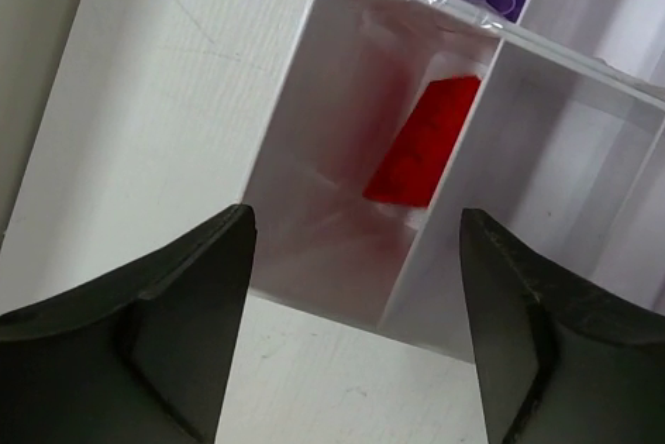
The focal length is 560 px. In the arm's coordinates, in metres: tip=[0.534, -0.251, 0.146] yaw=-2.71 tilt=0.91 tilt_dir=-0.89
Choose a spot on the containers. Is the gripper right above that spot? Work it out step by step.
Containers: pixel (286, 119)
Spot straight below the gripper: (433, 193)
Gap right in the image ≈ -0.021 m
Gap up in the image ≈ 0.028 m
Image right, in the arm's axes = (cos(yaw), sin(yaw)) = (cos(-2.71), sin(-2.71)) = (-0.908, -0.418)
Image up, in the arm's axes = (-sin(yaw), cos(yaw)) = (0.418, -0.908)
Move = gap right · image right + gap up · image up = -0.021 · (-0.908, -0.418) + 0.028 · (0.418, -0.908) = (0.031, -0.017) m
New position = tip + move = (0.534, -0.251) + (0.031, -0.017) = (0.565, -0.268) m
Distance to move = √(0.031² + (-0.017)²) = 0.035 m
Lined up (within 0.02 m)? 0.035 ≥ 0.02, so no
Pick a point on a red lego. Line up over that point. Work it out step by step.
Red lego: pixel (426, 140)
Spot straight below the gripper: (433, 193)
Gap right in the image ≈ -0.006 m
Gap up in the image ≈ 0.024 m
Image right, in the arm's axes = (cos(yaw), sin(yaw)) = (cos(-2.71), sin(-2.71)) = (-0.908, -0.418)
Image up, in the arm's axes = (-sin(yaw), cos(yaw)) = (0.418, -0.908)
Move = gap right · image right + gap up · image up = -0.006 · (-0.908, -0.418) + 0.024 · (0.418, -0.908) = (0.015, -0.019) m
New position = tip + move = (0.534, -0.251) + (0.015, -0.019) = (0.549, -0.270) m
Distance to move = √(0.015² + (-0.019)²) = 0.024 m
Lined up before moving (within 0.02 m)? 0.024 ≥ 0.02, so no
